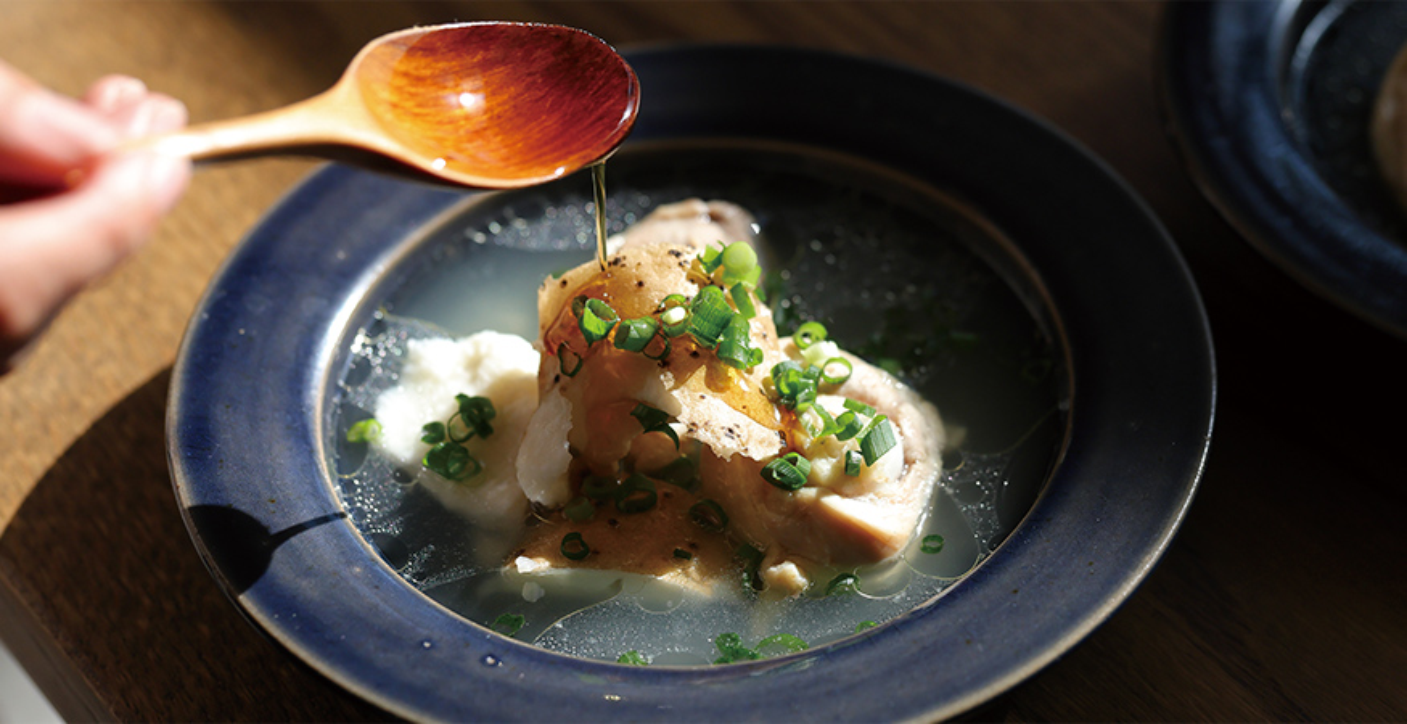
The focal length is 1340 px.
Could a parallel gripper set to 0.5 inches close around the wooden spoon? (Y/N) N
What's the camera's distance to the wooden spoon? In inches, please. 11.1 inches
